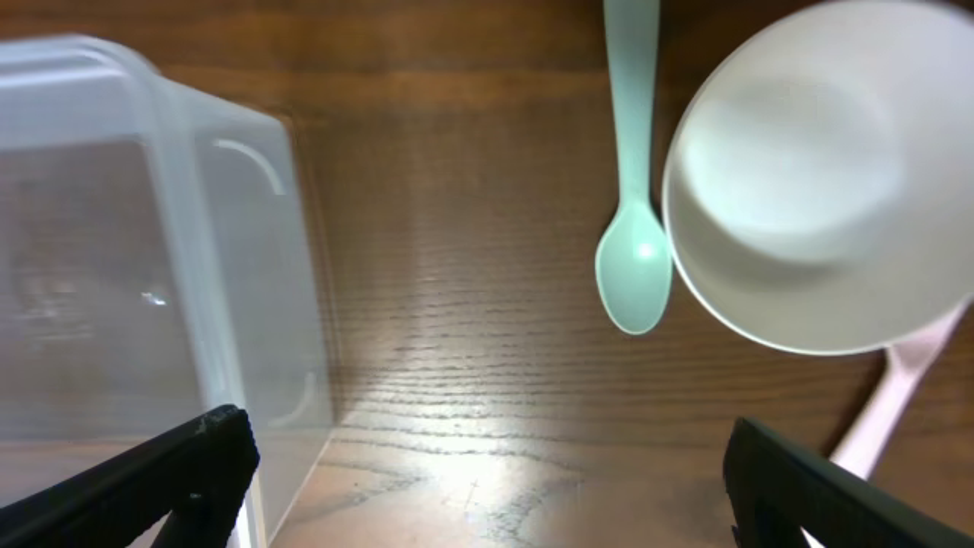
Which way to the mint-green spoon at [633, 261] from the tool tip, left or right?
right
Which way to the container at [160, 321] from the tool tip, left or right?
left
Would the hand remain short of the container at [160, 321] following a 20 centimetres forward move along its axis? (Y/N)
N
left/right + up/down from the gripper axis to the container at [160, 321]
16.7 centimetres to the left and 5.8 centimetres down
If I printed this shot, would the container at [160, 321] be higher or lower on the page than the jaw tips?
higher
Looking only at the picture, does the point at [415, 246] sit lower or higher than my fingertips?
higher
